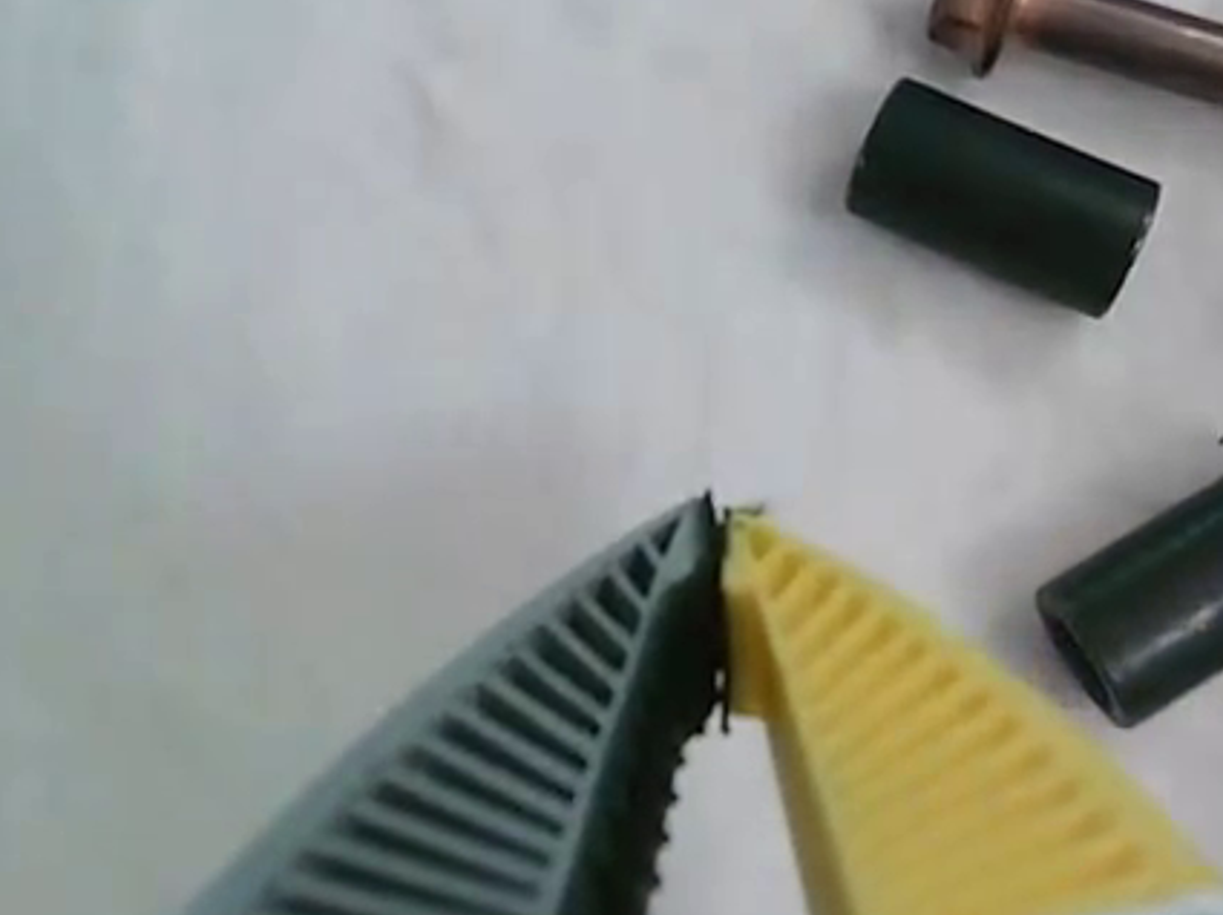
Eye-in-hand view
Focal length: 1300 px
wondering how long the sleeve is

The object referred to as the sleeve is roughly 0.04 m long.

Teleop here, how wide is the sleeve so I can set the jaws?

Edge to edge, the sleeve spans 0.02 m.

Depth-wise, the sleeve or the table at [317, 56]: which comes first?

Looking at the sleeve and the table, what sits nearer the lens is the sleeve.

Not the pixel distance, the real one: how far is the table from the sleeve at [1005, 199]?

Straight-line distance, the table to the sleeve: 0.10 m.

